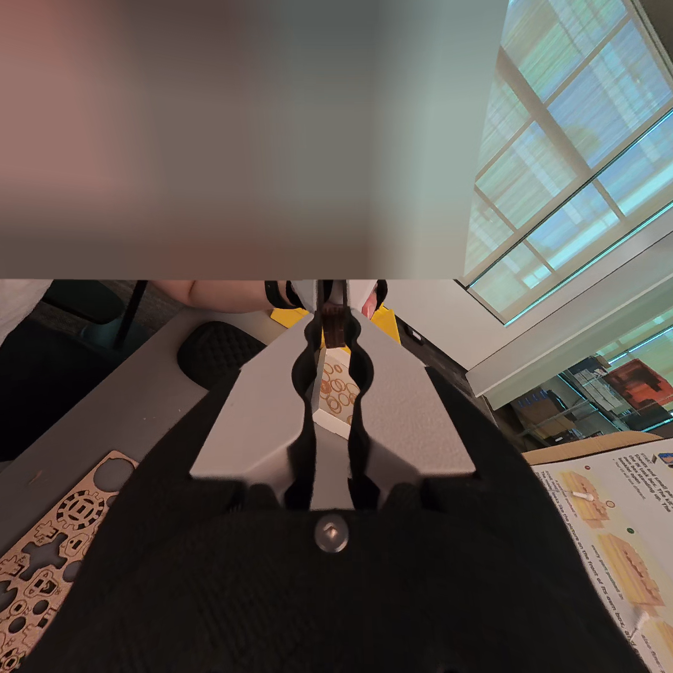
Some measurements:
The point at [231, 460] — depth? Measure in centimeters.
~6.7cm

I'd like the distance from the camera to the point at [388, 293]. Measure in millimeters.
~3141mm

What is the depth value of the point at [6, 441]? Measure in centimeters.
~35.3cm

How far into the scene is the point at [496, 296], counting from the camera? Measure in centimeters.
~318.6cm

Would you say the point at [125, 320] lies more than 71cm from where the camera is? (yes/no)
yes

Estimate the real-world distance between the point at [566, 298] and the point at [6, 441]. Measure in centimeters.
~402.1cm

